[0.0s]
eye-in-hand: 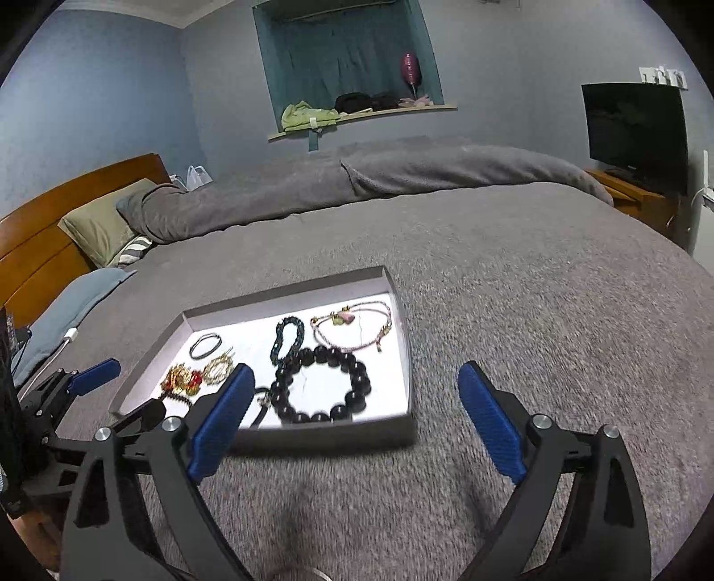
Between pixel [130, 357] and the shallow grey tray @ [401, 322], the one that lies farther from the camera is pixel [130, 357].
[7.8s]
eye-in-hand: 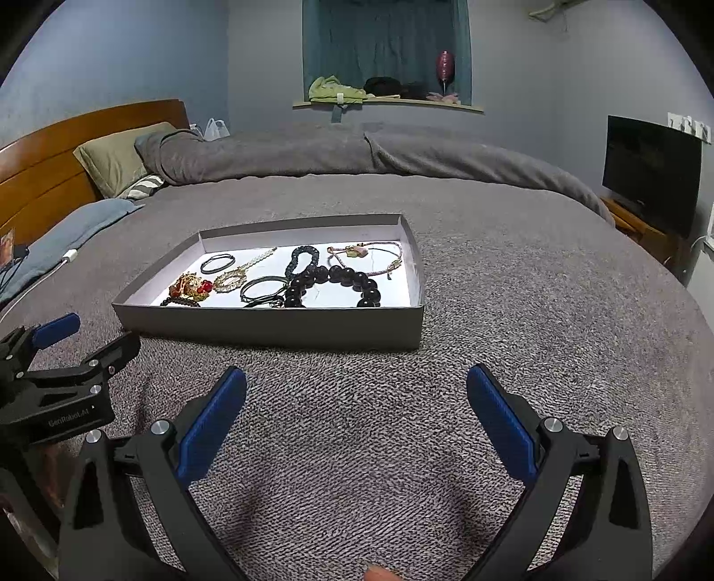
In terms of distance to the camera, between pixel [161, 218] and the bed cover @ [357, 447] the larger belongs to pixel [161, 218].
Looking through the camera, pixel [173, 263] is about 11.8 inches away.
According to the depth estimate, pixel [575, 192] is 23.5 inches from the camera.
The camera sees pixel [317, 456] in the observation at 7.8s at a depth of 5.3 inches.
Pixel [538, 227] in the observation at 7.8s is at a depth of 15.1 inches.
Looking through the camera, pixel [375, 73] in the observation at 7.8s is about 83.5 inches away.
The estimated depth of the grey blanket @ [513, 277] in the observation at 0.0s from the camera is 11.0 inches.
